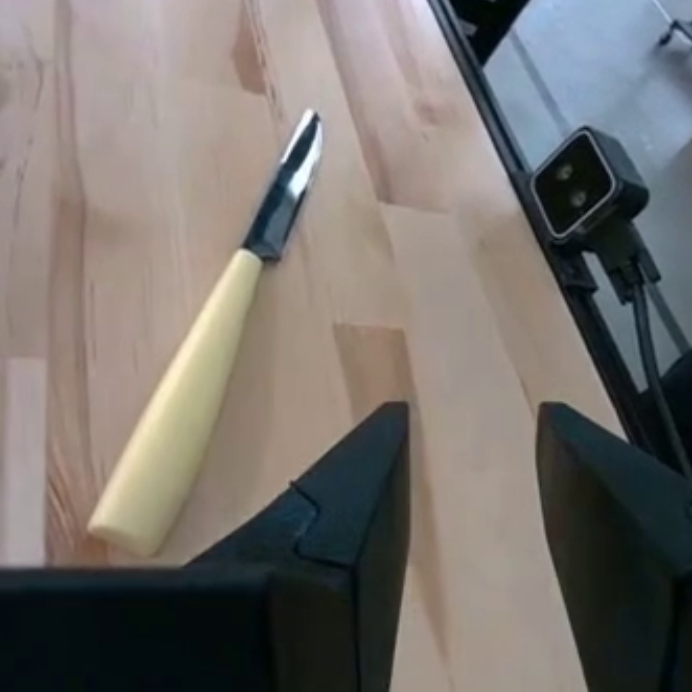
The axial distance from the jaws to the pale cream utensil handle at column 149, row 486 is 0.051 m.
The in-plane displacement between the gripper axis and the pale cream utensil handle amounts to 0.080 m to the left and 0.043 m down.
